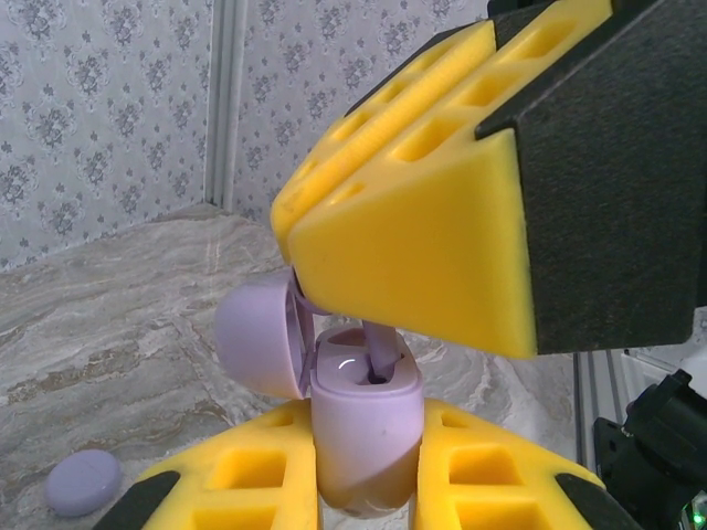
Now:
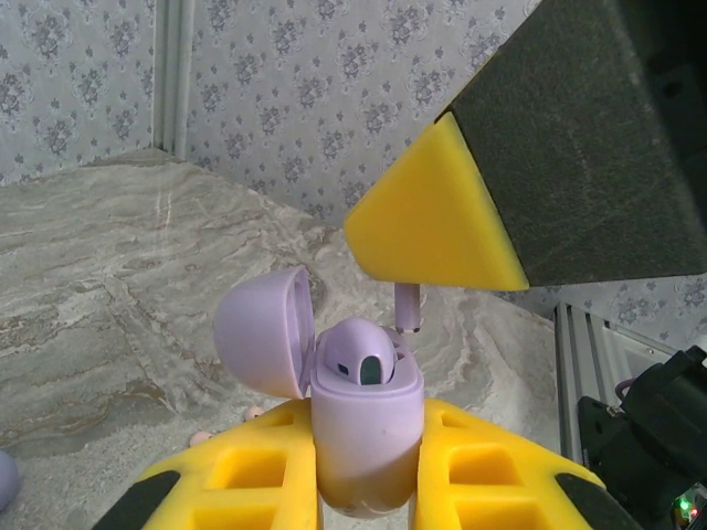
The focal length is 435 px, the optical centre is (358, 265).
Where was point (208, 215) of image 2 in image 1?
[254, 261]
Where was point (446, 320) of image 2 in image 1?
[468, 349]
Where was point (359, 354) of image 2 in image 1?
moved
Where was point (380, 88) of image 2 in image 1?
hidden
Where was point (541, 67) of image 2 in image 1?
moved
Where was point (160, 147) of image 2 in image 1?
[211, 202]
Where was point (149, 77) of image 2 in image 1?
[203, 144]
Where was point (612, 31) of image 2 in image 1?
moved
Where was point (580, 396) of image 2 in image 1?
[596, 418]
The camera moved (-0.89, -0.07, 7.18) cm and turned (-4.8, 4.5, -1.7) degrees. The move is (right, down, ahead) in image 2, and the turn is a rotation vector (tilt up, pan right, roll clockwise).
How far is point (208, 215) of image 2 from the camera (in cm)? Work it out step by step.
In image 1: (254, 261)
Lens distortion: small
Without the rotation = (254, 261) rotated by (4.8, -4.5, 1.7) degrees = (217, 220)
Shift in x = 217 - 208 = 9 px, too small to triangulate
Estimated depth: about 60.2 cm
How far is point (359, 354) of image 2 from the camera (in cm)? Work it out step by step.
In image 1: it moved, so can't triangulate
Estimated depth: about 7.2 cm
